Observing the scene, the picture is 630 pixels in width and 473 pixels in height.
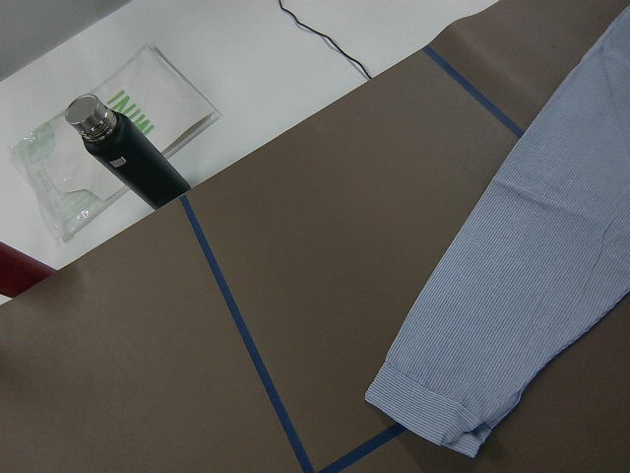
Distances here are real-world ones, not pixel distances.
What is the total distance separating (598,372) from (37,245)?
0.865 metres

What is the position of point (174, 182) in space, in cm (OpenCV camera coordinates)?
(-22.4, -9.0, 72.9)

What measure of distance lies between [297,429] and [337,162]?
0.326 metres

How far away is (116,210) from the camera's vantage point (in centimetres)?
80.8

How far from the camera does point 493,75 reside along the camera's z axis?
596mm

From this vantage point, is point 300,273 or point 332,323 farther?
point 300,273

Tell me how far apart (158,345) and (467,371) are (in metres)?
0.350

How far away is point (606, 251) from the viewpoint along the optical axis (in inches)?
18.39

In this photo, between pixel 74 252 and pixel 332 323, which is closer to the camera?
pixel 332 323

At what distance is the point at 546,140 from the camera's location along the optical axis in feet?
1.751

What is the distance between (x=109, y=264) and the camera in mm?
617

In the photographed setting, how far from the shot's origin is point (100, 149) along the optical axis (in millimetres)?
626

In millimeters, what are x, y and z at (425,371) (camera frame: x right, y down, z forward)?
(110, 133, 459)

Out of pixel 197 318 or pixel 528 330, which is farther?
pixel 197 318

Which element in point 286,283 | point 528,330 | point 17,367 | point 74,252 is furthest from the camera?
point 74,252

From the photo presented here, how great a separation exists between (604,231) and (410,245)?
199 millimetres

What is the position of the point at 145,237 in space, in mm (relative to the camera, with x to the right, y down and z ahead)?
(-231, -2, 622)

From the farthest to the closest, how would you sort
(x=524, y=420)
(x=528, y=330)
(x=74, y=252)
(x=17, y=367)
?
1. (x=74, y=252)
2. (x=17, y=367)
3. (x=528, y=330)
4. (x=524, y=420)

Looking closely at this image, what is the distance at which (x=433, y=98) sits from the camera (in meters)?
0.604

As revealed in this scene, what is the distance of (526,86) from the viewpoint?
1.893ft

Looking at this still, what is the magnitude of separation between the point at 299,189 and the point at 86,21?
822 millimetres

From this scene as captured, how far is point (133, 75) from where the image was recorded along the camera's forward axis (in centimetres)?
95.1

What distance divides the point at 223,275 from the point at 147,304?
105 millimetres
